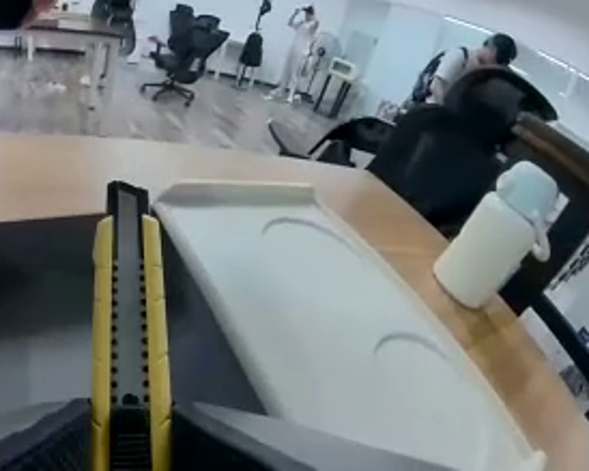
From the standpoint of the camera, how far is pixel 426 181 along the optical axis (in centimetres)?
89.0

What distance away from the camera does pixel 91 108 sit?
8.018 ft

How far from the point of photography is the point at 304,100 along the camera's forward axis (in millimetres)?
6056

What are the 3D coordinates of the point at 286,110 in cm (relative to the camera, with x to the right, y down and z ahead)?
(-2.9, -193.9, 517.6)

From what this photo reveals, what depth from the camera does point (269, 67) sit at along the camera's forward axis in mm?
5663

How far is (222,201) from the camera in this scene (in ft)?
0.700

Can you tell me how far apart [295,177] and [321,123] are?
5094 mm

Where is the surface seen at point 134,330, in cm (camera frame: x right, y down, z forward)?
(-5.2, 3.4, 10.0)

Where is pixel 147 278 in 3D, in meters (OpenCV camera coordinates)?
(-0.052, 0.016, 0.110)

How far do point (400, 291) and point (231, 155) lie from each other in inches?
13.74

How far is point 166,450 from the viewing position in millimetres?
90

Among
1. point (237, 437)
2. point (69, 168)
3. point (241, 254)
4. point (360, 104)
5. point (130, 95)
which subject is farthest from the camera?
point (360, 104)

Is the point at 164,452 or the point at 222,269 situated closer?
the point at 164,452

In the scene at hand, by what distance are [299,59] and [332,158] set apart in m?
4.690

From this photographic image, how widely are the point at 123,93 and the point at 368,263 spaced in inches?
148.04

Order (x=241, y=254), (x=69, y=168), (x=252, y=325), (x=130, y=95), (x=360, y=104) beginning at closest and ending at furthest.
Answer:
(x=252, y=325)
(x=241, y=254)
(x=69, y=168)
(x=130, y=95)
(x=360, y=104)

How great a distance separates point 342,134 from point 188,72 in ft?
8.521

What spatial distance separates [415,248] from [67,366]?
49.2 cm

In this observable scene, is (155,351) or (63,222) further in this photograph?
(63,222)

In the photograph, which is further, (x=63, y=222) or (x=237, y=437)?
(x=63, y=222)

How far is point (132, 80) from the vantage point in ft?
11.853

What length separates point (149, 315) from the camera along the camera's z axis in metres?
0.105

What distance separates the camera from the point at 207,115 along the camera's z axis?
349.2 cm
